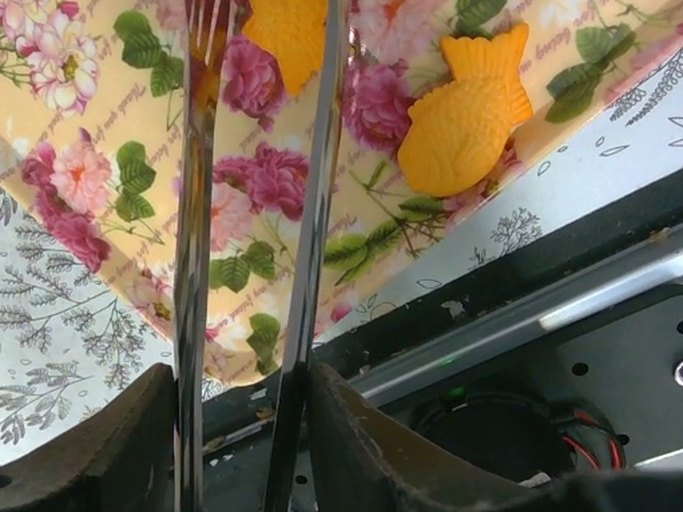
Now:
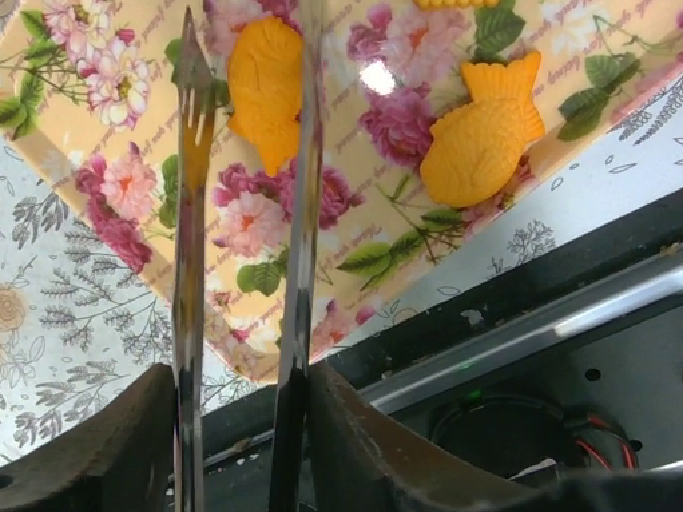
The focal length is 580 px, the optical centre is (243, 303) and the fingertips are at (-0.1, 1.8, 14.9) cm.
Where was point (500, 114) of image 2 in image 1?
[484, 94]
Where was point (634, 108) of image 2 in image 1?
[628, 86]
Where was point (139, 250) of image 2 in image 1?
[96, 246]
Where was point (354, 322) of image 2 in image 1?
[329, 320]
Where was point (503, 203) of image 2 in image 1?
[487, 191]
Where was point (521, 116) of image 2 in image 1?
[508, 97]
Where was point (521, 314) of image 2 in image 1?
[504, 305]
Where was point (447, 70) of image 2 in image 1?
[426, 45]
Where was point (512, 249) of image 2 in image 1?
[496, 238]
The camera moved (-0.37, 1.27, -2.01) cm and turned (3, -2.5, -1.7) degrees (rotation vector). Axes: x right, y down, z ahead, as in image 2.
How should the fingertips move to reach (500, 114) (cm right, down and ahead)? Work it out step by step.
Match in image 1: (484, 94)
Lens distortion: small
Without the rotation = (484, 94) rotated by (-3, 2.5, 1.7) degrees = (516, 132)
Disparity in y = 132 - 114 = 18 px
Pixels from centre = 132 - 303 = -171 px
Depth = (focal length · move down - pixels from centre · move ahead) / disparity = (580 · 1.27 - (-171) · (-2.01)) / 18 = (736.6 - 343.71) / 18 = 392.89 / 18 = 21.8 cm
Right of the camera = (x - centre x) · depth / focal length = (500 - 243) · 21.8 / 580 = 9.7 cm
Down from the camera = (y - centre y) · depth / focal length = (114 - 303) · 21.8 / 580 = -7.1 cm
Offset = (right, down, depth) - fingertips = (9.7, -7.1, 21.8) - (-0.1, 1.8, 14.9) = (9.8, -8.9, 6.9) cm
Would the fingertips close on that exact spot? no
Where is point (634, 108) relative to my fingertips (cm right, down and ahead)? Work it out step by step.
Match in image 1: (628, 86)
Lens distortion: small
Without the rotation = (628, 86) rotated by (-3, 2.5, 1.7) degrees = (664, 126)
Disparity in x = 664 - 634 = 30 px
Pixels from centre = 664 - 243 = 421 px
Depth = (focal length · move right - pixels from centre · move ahead) / disparity = (580 · (-0.37) - 421 · (-2.01)) / 30 = (-214.6 - (-846.21)) / 30 = 631.61 / 30 = 21.1 cm
Right of the camera = (x - centre x) · depth / focal length = (634 - 243) · 21.1 / 580 = 14.2 cm
Down from the camera = (y - centre y) · depth / focal length = (108 - 303) · 21.1 / 580 = -7.1 cm
Offset = (right, down, depth) - fingertips = (14.2, -7.1, 21.1) - (-0.1, 1.8, 14.9) = (14.3, -8.9, 6.2) cm
Would the fingertips close on that exact spot? no
